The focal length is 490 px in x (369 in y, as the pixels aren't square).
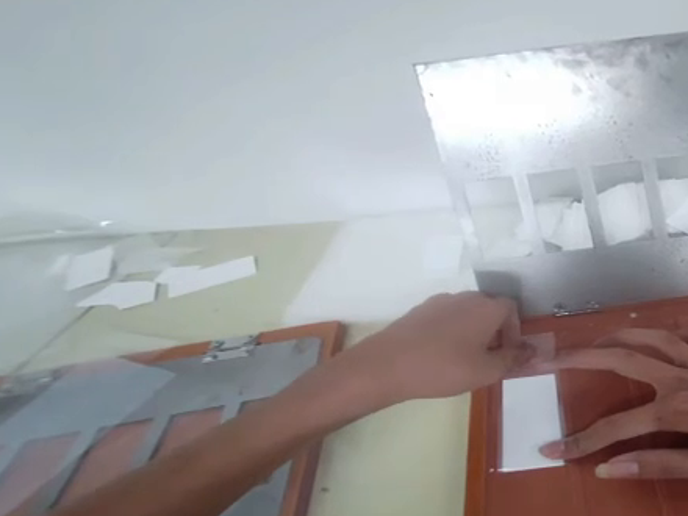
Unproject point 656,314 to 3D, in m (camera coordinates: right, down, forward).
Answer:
(0.214, 0.056, 0.313)

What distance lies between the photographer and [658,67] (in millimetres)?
278

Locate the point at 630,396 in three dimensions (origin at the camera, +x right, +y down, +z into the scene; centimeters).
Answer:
(16.6, 11.9, 27.2)

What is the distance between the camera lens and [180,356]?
48.0 cm

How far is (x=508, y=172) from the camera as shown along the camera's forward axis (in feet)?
1.110

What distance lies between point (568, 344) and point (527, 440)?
0.092m

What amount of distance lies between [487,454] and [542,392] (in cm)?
5.9

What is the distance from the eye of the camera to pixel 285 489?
0.334 meters

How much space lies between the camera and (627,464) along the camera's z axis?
22.1cm

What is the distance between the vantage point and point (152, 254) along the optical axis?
674mm

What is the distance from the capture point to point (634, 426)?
230 mm

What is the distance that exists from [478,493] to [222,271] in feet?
1.332

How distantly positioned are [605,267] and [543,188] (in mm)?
128

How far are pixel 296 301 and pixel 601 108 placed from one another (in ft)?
1.091

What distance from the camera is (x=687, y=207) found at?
0.316 metres

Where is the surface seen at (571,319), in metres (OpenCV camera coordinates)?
(0.156, 0.062, 0.343)

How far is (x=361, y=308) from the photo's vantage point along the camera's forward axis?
1.484 feet
